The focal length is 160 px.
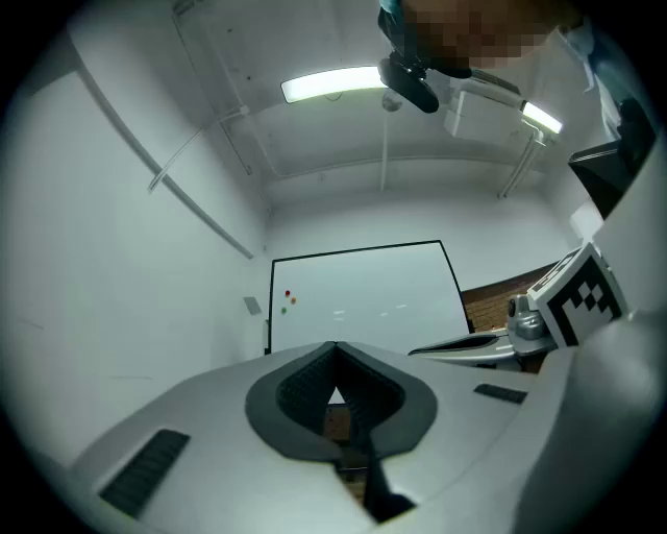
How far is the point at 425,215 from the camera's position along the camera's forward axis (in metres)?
1.85

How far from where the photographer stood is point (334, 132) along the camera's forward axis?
155.9 centimetres

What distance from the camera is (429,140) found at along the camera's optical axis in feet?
5.21

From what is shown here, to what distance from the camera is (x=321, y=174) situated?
1.89 meters

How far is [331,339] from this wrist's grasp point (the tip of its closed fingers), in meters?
0.76

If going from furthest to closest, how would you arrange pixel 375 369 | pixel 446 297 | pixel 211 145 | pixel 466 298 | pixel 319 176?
pixel 319 176 → pixel 466 298 → pixel 211 145 → pixel 446 297 → pixel 375 369

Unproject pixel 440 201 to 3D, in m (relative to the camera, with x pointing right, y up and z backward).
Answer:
(1.520, 0.932, -1.918)

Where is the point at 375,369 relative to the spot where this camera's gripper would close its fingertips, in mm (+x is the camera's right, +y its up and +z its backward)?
(11, 6, 46)

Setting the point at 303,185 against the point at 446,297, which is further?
the point at 303,185

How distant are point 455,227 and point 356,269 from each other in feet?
5.60

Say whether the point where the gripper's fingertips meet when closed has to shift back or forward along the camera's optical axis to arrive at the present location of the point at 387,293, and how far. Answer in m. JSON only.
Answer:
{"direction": "forward", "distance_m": 0.766}

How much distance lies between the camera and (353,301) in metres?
0.87

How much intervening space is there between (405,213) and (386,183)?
0.57 m

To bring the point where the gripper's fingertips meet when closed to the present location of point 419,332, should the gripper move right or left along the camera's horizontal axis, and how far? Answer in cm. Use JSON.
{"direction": "right", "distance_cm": 45.8}

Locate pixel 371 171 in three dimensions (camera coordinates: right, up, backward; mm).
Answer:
(496, 1272, -1886)

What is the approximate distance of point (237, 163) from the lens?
1460 mm

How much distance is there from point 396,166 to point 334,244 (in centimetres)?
138.3

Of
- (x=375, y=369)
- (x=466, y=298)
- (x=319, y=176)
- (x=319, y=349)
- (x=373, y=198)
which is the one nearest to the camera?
(x=375, y=369)

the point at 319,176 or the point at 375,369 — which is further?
the point at 319,176

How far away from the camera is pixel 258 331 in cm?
147.0

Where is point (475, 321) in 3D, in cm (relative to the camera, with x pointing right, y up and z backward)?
(157.0, -61.4, -134.7)

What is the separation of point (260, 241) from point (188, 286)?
1.11 meters

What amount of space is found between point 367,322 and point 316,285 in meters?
0.37

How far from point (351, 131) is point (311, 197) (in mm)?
1049

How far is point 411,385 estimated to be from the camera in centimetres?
4.8

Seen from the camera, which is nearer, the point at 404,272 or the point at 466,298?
the point at 404,272

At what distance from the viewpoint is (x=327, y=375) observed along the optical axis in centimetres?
8.8
